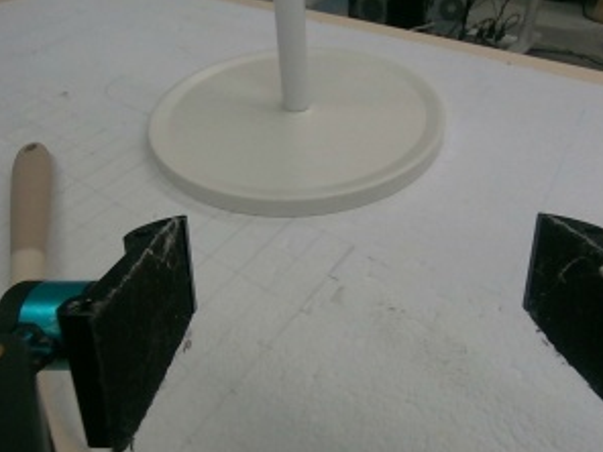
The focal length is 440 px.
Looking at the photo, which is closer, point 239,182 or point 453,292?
point 453,292

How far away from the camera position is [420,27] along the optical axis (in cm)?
162.6

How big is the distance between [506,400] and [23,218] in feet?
0.83

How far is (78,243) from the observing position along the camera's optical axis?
0.799ft

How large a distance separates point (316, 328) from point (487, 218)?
0.385 feet

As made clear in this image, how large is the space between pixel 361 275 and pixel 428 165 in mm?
98

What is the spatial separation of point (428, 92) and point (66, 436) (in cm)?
29.9

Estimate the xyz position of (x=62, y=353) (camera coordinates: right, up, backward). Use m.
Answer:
(-0.037, -0.020, -0.070)

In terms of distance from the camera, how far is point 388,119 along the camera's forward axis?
300mm

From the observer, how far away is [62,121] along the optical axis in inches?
13.45

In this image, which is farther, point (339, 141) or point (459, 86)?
point (459, 86)

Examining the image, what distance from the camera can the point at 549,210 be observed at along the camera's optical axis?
24.5cm

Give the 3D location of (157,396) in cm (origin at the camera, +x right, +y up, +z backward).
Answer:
(-5.7, -6.8, -17.9)

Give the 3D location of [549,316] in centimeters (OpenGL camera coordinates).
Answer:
(5.0, -1.8, -8.8)

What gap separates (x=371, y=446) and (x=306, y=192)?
0.440ft

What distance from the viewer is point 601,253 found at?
2.91 inches

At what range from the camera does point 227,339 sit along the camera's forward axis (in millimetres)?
196

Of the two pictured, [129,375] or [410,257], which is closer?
[129,375]

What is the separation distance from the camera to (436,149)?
27.8 cm

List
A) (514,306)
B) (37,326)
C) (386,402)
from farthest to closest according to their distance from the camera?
(514,306)
(386,402)
(37,326)

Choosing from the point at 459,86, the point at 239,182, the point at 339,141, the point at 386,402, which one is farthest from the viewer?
the point at 459,86

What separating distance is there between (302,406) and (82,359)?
4.84 inches

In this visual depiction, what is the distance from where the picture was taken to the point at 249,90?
0.34 metres
